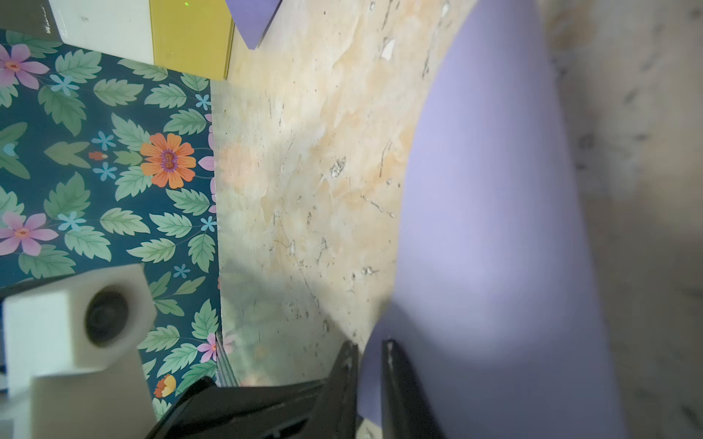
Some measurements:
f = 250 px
> Up or down, going by the wrist camera, to point the end effector at the purple paper at [250, 20]?
up
> If the gripper moves 30 cm in the direction it points, is it still short of the purple paper at [250, 20], or not? Answer yes or no.
no
> how much left or right till im lined up with the purple paper at [250, 20]
Measure in cm. Positive means left.
+8.9
